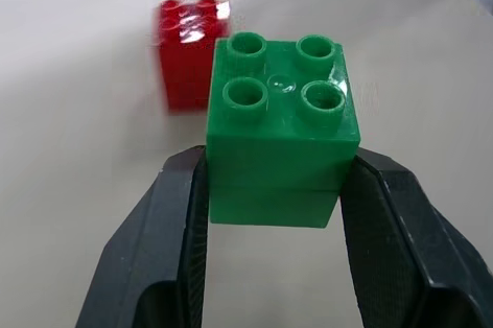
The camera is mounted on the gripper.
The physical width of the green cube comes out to 3 cm.
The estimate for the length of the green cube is 5 cm.
